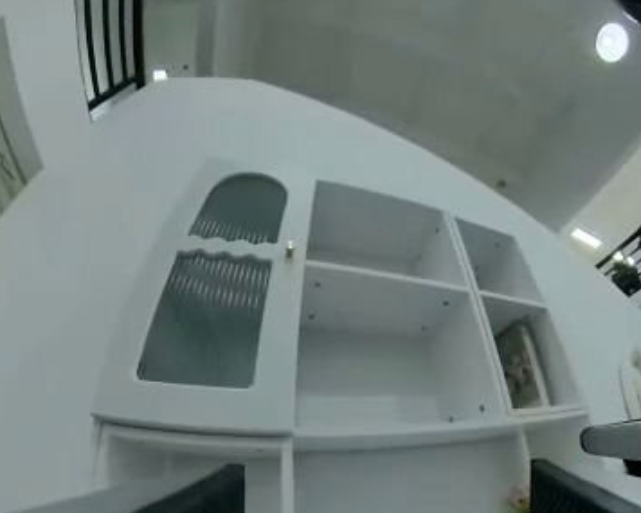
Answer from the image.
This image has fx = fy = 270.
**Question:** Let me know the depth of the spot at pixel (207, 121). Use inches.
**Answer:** 60.0 in.

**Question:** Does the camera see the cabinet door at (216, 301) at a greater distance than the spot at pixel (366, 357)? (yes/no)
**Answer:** No.

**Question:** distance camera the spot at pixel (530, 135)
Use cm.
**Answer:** 426.7 cm.

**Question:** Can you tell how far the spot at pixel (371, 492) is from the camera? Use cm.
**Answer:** 44.3 cm.

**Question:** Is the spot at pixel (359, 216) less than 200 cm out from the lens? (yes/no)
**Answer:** Yes.

